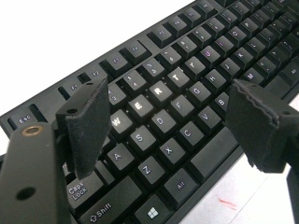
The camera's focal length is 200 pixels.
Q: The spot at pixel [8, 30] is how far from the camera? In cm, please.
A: 18.6 cm
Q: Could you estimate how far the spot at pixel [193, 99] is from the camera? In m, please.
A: 0.152 m
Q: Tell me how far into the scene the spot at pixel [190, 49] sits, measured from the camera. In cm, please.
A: 16.7 cm
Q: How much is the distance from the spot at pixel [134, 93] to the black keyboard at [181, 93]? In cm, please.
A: 3.7 cm
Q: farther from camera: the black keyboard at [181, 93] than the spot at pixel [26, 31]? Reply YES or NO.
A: NO
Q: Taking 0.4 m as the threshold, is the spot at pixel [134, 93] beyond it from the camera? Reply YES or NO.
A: NO
